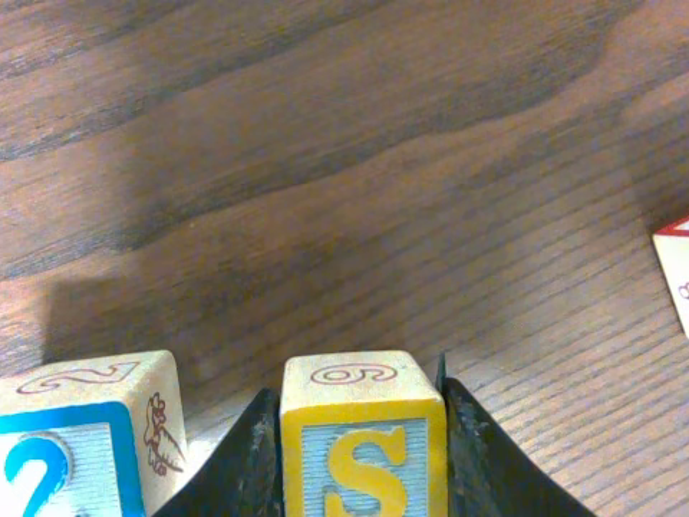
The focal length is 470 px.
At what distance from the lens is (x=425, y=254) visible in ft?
0.367

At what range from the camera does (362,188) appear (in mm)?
109

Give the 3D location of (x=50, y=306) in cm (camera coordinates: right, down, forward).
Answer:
(-6.5, 1.1, 10.3)

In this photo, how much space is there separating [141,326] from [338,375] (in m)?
0.046

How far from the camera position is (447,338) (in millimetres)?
114

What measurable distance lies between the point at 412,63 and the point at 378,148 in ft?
0.070

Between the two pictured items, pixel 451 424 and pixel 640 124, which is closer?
pixel 451 424

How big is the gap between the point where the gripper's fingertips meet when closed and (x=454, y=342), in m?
0.035

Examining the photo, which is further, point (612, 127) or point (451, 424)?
point (612, 127)

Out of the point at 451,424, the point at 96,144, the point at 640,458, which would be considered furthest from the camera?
the point at 640,458

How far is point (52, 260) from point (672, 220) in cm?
15.1

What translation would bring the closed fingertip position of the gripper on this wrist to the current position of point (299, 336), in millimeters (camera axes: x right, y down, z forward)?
(-12, -16, 15)

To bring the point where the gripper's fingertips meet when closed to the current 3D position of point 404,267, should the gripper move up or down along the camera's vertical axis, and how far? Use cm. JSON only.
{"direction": "up", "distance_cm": 3.2}

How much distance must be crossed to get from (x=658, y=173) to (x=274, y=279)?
0.101m

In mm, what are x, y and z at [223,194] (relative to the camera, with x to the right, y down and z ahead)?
(-27, -14, 106)

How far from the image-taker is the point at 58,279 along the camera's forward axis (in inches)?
4.05

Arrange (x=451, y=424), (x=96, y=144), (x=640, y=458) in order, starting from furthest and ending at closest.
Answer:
(x=640, y=458) > (x=96, y=144) > (x=451, y=424)

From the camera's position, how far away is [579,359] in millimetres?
119

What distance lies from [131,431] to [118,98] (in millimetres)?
69

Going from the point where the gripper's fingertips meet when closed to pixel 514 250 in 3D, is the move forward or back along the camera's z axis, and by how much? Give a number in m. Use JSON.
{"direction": "forward", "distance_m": 0.019}

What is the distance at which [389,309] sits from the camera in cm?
11.2

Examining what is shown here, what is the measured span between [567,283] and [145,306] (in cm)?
10.2

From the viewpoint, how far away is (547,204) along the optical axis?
0.376 feet

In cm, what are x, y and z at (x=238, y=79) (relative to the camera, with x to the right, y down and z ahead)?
(-2.4, -4.0, 10.4)

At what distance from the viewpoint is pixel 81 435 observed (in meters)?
0.077

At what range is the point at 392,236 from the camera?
0.111m
